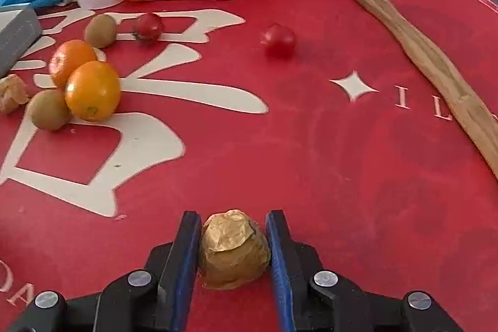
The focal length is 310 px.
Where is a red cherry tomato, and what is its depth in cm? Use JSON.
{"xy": [279, 40], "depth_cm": 18.4}
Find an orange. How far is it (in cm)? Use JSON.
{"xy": [92, 88], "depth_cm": 15.4}
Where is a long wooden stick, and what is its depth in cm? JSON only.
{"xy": [494, 151], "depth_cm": 13.1}
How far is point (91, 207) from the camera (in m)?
0.142
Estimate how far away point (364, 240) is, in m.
0.123
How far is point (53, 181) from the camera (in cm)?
15.3
